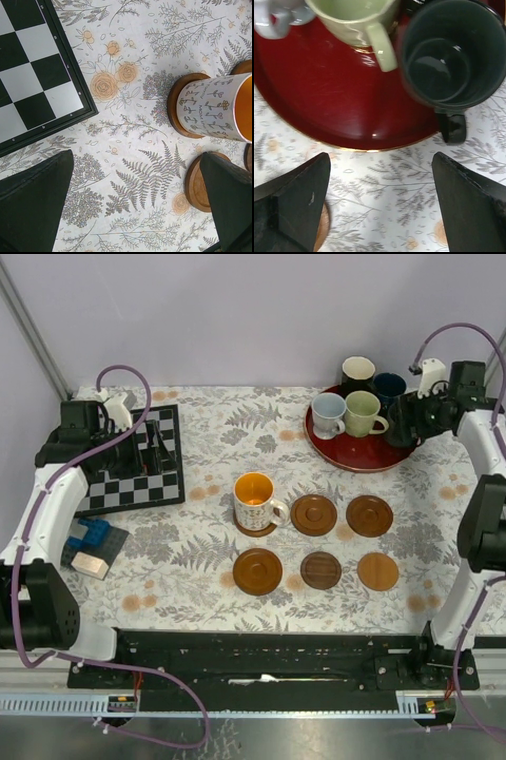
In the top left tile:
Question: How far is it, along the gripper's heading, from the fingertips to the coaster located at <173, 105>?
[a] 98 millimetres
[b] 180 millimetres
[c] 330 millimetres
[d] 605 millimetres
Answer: [b] 180 millimetres

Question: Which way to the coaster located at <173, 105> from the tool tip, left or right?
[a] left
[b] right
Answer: [b] right

